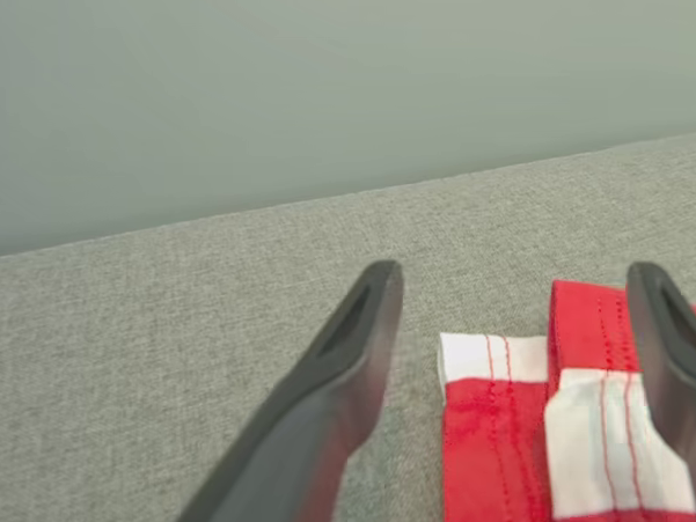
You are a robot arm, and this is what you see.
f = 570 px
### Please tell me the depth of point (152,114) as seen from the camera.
Depth: 41.5 cm.

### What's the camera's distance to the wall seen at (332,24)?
Depth: 39.3 cm.

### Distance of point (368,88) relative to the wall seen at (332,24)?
About 5.6 cm, straight-line.

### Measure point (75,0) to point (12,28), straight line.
Around 3.8 cm, point to point.

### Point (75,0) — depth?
The depth is 35.4 cm.

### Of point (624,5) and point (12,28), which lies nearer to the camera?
Closer: point (12,28)

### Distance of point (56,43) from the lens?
36.9 cm.

